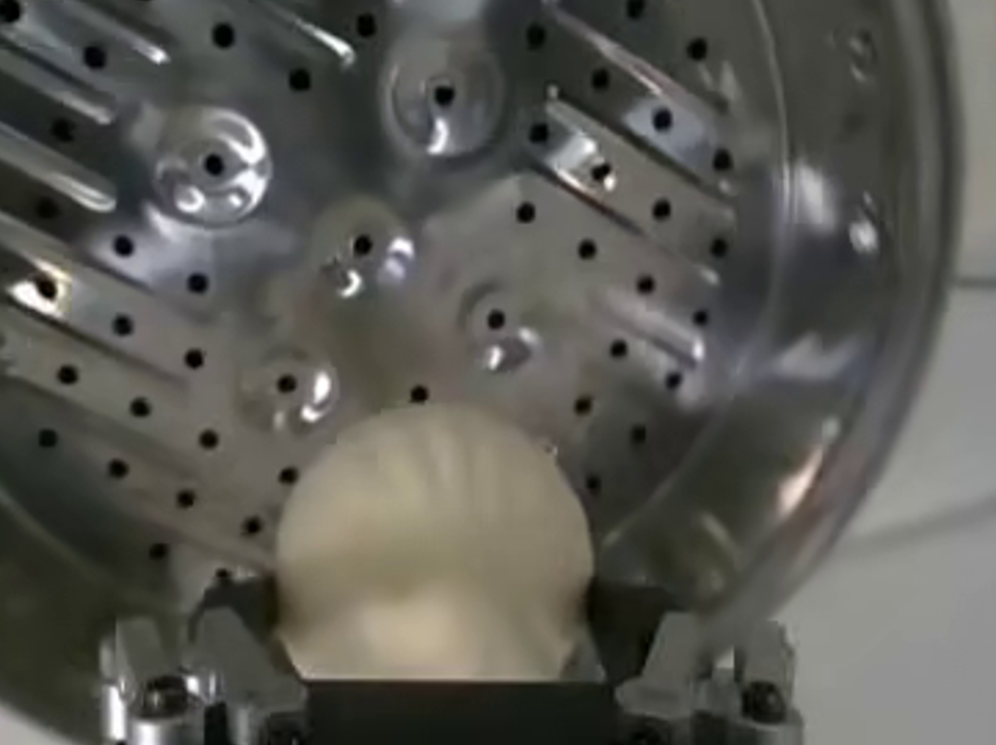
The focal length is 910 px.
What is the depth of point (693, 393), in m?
0.31
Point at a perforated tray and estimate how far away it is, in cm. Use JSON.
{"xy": [326, 202], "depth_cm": 27.9}
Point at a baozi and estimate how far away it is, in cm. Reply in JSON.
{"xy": [437, 542], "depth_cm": 22.4}
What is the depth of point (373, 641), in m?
0.22
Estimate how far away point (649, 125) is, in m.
0.28
